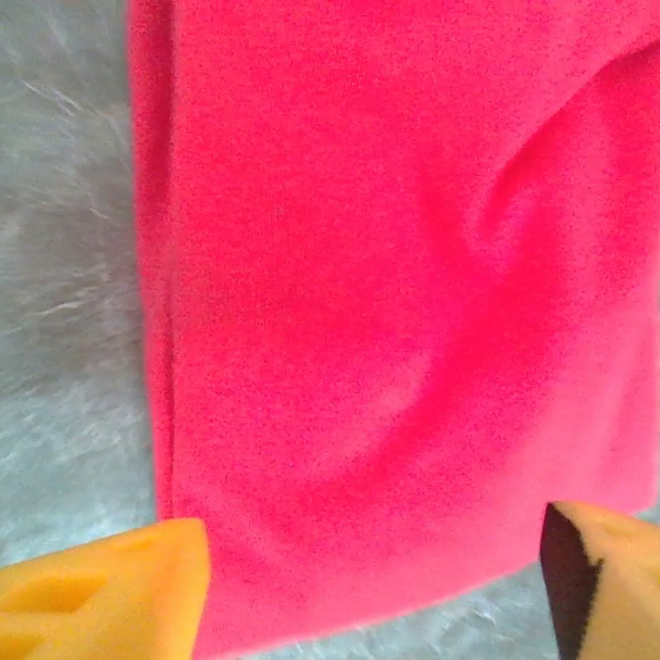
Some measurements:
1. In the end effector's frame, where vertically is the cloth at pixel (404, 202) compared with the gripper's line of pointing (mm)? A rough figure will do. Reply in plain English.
Nudge it 43 mm up.
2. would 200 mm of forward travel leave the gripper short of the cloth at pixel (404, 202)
no
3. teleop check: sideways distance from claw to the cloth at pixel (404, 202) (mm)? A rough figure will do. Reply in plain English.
I'd say 7 mm to the right.
